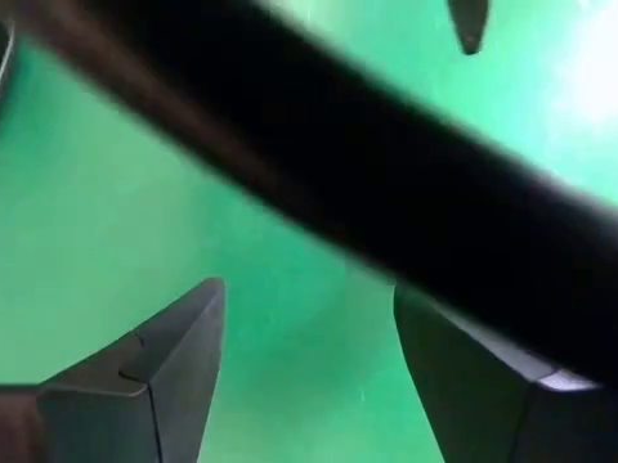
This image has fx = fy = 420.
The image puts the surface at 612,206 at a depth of 17cm.
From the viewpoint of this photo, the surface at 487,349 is 7cm away.
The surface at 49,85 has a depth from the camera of 15cm.
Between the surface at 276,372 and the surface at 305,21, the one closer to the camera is the surface at 276,372.
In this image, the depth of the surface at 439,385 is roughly 9cm.
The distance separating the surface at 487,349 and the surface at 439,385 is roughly 2cm.
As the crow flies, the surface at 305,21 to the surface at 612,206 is 14cm.
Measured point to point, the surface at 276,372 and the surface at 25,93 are 14cm apart.
